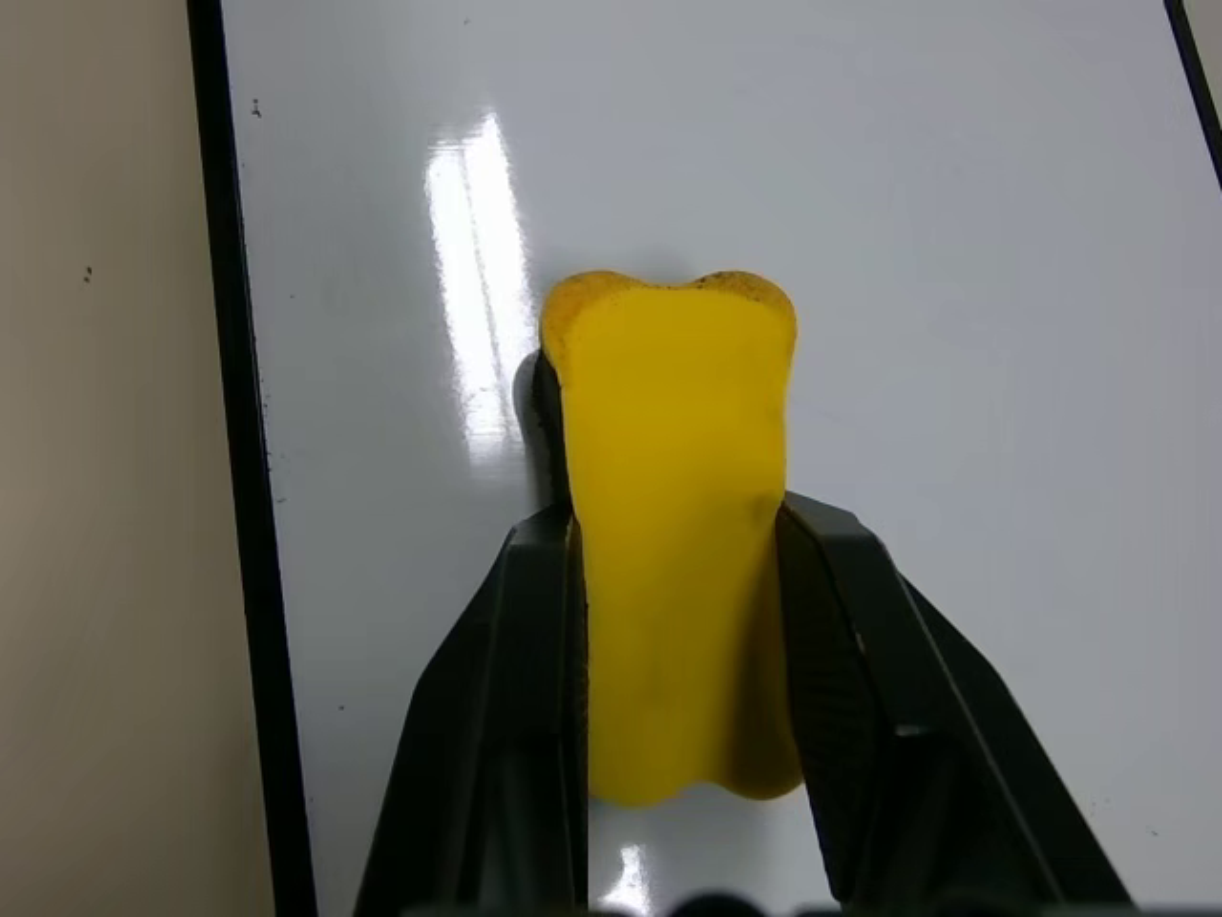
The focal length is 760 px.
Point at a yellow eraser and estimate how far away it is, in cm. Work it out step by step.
Location: (673, 373)
Endpoints: (668, 286), (673, 793)
Apparent size = sqrt((673 - 668)**2 + (793 - 286)**2) = 507 px
Actual size ~ 6.3 cm
Depth = focal length * actual size / apparent size = 760 * 6.3 / 507 = 9.4 cm
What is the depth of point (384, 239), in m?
0.10
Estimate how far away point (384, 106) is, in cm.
10.5
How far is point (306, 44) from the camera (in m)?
0.10
